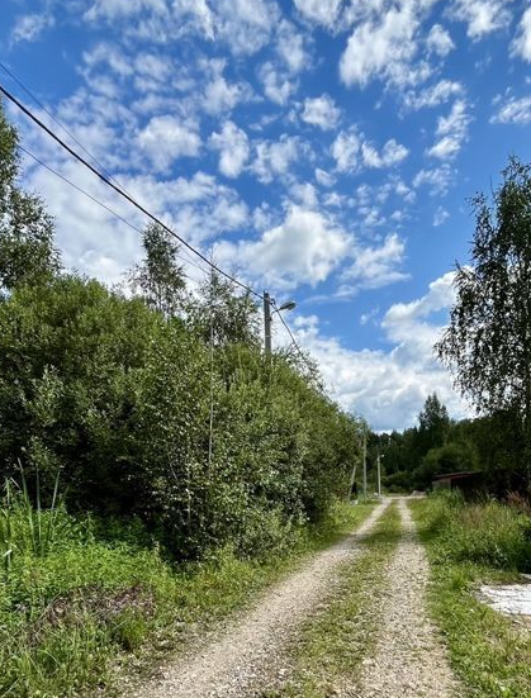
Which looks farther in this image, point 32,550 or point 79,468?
point 79,468

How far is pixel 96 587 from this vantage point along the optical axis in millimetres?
6218

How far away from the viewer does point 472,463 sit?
61.8ft

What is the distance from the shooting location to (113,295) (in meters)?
12.2

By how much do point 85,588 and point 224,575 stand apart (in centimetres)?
291

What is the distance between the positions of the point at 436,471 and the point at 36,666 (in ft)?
205

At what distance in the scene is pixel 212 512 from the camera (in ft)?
29.6

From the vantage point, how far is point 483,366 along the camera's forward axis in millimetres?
15098

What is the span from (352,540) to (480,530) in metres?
5.03

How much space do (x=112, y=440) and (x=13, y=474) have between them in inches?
88.7

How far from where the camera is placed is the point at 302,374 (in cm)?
2002

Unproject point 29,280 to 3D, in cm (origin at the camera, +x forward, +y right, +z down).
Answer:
(1440, -681, -201)

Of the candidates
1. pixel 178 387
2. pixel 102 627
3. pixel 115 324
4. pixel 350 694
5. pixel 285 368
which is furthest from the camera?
pixel 285 368

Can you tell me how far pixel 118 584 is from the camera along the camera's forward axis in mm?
6600

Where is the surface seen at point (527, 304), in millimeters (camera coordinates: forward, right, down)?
(14286, 7881, -1335)

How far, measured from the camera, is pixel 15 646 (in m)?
4.81

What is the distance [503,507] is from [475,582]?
624 centimetres

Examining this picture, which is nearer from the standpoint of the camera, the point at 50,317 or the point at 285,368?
the point at 50,317

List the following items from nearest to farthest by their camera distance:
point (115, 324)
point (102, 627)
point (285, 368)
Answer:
point (102, 627)
point (115, 324)
point (285, 368)

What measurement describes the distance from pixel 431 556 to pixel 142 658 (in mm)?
7500

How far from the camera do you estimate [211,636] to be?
20.1 ft

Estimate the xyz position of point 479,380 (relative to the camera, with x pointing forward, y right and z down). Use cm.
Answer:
(1522, 675, 98)

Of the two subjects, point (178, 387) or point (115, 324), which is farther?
point (115, 324)
